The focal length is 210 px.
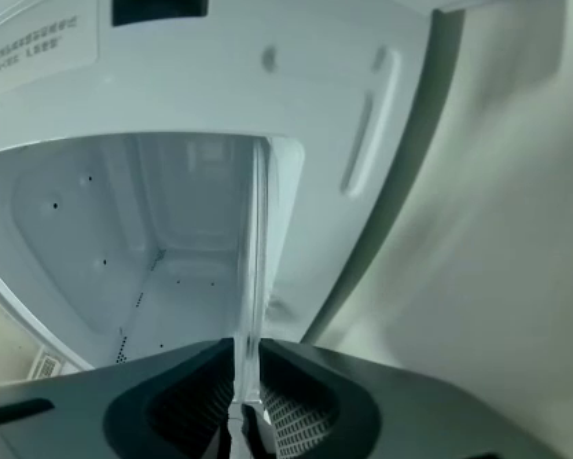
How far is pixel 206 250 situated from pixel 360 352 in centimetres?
34.7

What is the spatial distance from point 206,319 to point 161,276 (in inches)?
4.63

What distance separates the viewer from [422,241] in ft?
0.245

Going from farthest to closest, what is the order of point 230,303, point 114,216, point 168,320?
point 230,303 → point 168,320 → point 114,216

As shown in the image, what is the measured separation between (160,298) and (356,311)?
12.17 inches

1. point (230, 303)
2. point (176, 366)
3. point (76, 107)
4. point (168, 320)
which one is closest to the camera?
point (76, 107)

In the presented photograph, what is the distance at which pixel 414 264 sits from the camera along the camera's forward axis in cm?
7.8

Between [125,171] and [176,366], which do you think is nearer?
[176,366]

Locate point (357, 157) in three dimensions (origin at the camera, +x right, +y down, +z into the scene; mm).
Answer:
(20, -20, 58)

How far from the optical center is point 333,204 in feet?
0.214

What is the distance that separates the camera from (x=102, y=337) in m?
0.166

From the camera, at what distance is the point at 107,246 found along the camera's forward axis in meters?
0.216

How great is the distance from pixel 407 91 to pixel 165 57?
60 mm

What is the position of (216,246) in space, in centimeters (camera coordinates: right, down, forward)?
(-13.7, 3.3, 39.1)

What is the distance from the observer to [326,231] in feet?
0.234

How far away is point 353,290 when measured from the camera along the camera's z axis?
112 millimetres

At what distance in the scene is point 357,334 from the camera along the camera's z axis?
0.108 m

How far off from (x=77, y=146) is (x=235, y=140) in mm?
204

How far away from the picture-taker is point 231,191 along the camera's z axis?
0.333 metres

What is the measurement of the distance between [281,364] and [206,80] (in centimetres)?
10.3

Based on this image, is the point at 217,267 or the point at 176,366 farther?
the point at 217,267

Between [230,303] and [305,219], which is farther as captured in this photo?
[230,303]

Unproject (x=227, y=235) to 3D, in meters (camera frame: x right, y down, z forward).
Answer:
(-0.111, 0.011, 0.382)
